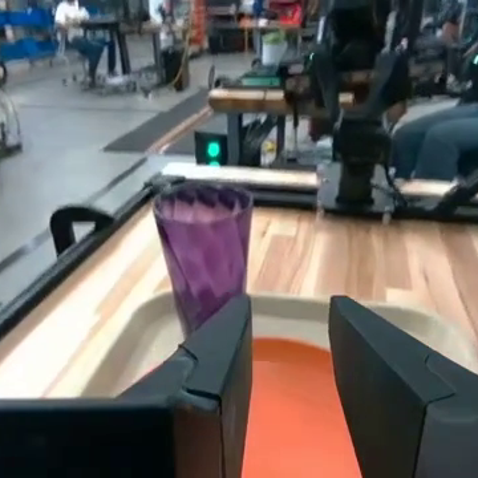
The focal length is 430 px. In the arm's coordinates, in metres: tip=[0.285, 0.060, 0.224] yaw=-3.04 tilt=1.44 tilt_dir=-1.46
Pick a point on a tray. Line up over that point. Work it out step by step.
Tray: pixel (290, 318)
Going straight down, the gripper lands: below the image
Gap right in the image ≈ 0.016 m
Gap up in the image ≈ 0.300 m
Image right, in the arm's axes = (cos(yaw), sin(yaw)) = (cos(-3.04), sin(-3.04)) = (-0.995, -0.101)
Image up, in the arm's axes = (-sin(yaw), cos(yaw)) = (0.101, -0.995)
Move = gap right * image right + gap up * image up = 0.016 * (-0.995, -0.101) + 0.300 * (0.101, -0.995) = (0.014, -0.300) m
Target = tip + move = (0.285, 0.060) + (0.014, -0.300) = (0.299, -0.240) m
Distance to move = sqrt(0.014^2 + (-0.300)^2) = 0.300 m
Lined up already (within 0.02 m)? 0.300 >= 0.02, so no
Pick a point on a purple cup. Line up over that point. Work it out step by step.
Purple cup: pixel (195, 258)
Going straight down, the gripper lands: below the image
Gap right in the image ≈ -0.070 m
Gap up in the image ≈ 0.232 m
Image right, in the arm's axes = (cos(yaw), sin(yaw)) = (cos(-3.04), sin(-3.04)) = (-0.995, -0.101)
Image up, in the arm's axes = (-sin(yaw), cos(yaw)) = (0.101, -0.995)
Move = gap right * image right + gap up * image up = -0.070 * (-0.995, -0.101) + 0.232 * (0.101, -0.995) = (0.093, -0.224) m
Target = tip + move = (0.285, 0.060) + (0.093, -0.224) = (0.378, -0.164) m
Distance to move = sqrt(0.093^2 + (-0.224)^2) = 0.243 m
Lined up already (within 0.02 m)? 0.243 >= 0.02, so no
